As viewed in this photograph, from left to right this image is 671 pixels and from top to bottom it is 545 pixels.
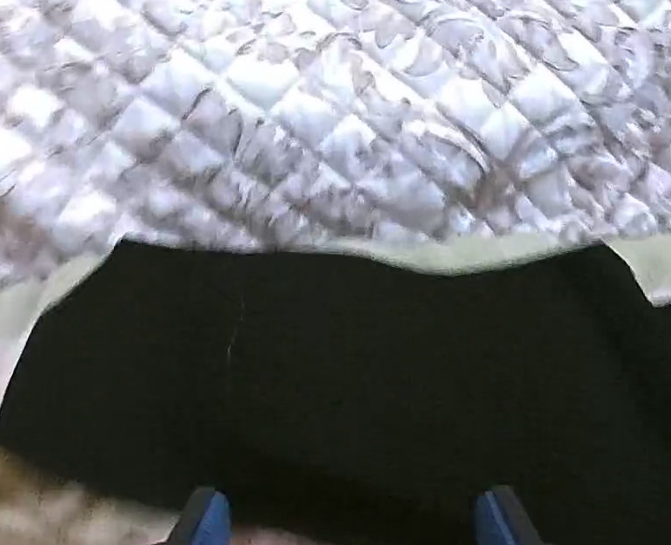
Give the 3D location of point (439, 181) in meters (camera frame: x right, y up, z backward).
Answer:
(0.064, 0.058, -0.325)

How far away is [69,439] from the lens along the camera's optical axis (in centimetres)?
19.0

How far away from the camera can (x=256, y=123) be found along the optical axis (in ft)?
0.972

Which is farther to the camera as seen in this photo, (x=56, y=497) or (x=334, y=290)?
(x=334, y=290)

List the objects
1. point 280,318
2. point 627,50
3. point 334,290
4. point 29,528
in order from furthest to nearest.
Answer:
point 627,50, point 334,290, point 280,318, point 29,528

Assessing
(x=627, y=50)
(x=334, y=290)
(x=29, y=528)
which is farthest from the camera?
(x=627, y=50)

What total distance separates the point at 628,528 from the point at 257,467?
14.6cm

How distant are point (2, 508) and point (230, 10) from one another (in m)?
0.274

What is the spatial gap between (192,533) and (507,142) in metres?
0.294

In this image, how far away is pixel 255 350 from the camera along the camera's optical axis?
0.680 feet

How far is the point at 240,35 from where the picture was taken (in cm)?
28.2

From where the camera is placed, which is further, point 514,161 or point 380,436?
point 514,161

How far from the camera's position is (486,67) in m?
0.302

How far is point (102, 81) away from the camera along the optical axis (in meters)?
0.275

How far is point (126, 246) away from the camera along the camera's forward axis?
29.1 centimetres

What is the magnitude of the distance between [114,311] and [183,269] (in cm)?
4.8

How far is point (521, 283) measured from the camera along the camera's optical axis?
260 mm

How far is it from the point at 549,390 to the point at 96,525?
194 millimetres

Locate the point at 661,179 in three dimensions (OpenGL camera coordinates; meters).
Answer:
(0.251, 0.082, -0.357)

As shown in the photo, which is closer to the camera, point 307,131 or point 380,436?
point 380,436

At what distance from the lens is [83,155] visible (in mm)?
288

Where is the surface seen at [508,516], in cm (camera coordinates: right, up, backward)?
(3.4, -4.6, -9.1)

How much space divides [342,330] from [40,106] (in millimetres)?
223
